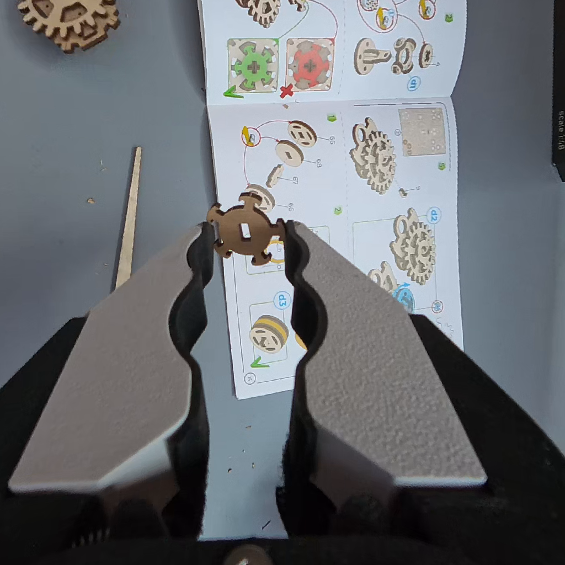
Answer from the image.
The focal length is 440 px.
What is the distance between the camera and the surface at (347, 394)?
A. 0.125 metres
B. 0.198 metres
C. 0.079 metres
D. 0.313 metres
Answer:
C.
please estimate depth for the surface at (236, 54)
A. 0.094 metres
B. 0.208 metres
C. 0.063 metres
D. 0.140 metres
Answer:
B.
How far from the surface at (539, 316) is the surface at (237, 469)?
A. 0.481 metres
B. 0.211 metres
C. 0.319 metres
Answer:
B.
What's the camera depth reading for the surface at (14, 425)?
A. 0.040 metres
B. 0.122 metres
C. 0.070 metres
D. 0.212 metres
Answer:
C.
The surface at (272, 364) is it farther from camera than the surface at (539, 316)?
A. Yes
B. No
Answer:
B.
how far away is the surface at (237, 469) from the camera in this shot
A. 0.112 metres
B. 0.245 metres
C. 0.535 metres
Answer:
B.
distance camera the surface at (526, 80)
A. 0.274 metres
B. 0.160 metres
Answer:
A.
